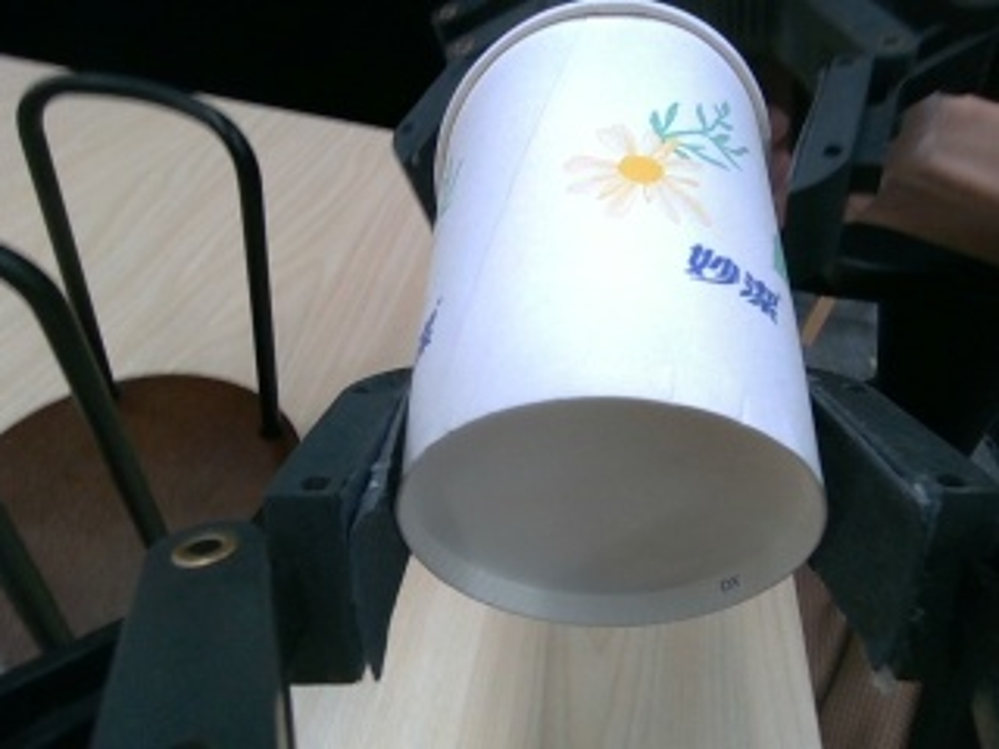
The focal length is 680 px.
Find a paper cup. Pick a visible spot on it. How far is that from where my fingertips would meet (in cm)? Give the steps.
Where the fingertips would meet: pixel (595, 420), depth ~ 11.4 cm
Paper cup: pixel (613, 504), depth ~ 7.8 cm
Ahead = object depth - fingertip depth = 7.8 - 11.4 = -3.6 cm
Right of the fingertips ~ -0.1 cm
Down from the fingertips ~ 0.7 cm
Distance = sqrt(ahead**2 + right**2 + down**2) = sqrt((-3.6)**2 + (-0.1)**2 + 0.7**2) = 3.7 cm
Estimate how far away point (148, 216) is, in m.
0.37
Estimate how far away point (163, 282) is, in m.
0.33
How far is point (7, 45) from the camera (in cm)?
94.9
